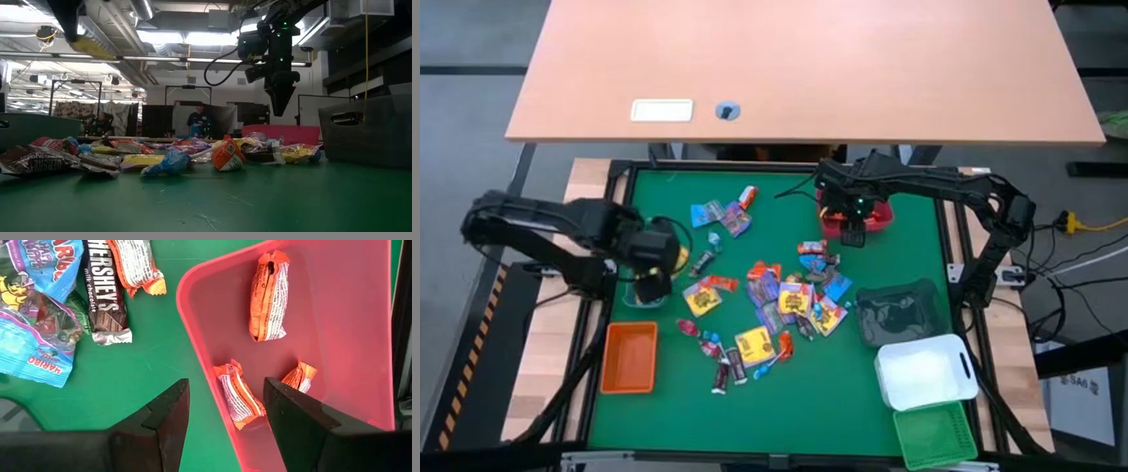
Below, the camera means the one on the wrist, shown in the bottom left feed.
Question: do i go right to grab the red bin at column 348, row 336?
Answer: yes

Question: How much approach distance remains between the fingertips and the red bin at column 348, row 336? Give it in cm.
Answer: 7.7

